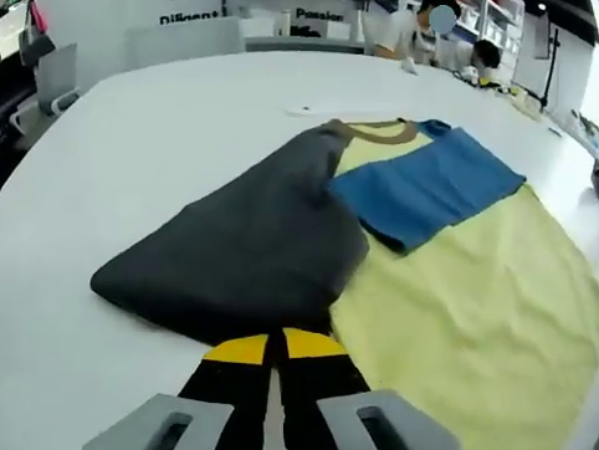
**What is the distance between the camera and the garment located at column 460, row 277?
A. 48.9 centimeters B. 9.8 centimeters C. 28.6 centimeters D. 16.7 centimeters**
D.

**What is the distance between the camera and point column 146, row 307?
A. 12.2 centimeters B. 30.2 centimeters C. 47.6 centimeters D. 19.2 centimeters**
A.

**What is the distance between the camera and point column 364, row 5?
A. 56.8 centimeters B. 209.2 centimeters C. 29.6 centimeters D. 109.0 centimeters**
B.

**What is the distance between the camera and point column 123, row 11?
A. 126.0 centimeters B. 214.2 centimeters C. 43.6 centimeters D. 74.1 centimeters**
A.

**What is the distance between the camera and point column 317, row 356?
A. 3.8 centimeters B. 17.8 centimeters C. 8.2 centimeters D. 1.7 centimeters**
C.

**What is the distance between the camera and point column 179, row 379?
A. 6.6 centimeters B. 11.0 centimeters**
B.

